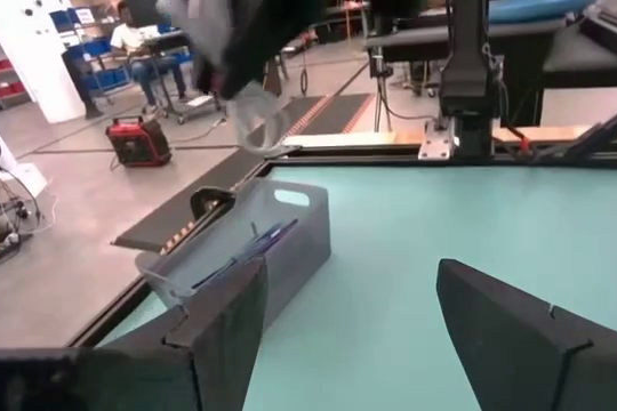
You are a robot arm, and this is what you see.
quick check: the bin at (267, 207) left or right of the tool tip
Left.
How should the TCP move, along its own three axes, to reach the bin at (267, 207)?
Left: 3.4 inches / down: 4.6 inches / forward: 15.3 inches.
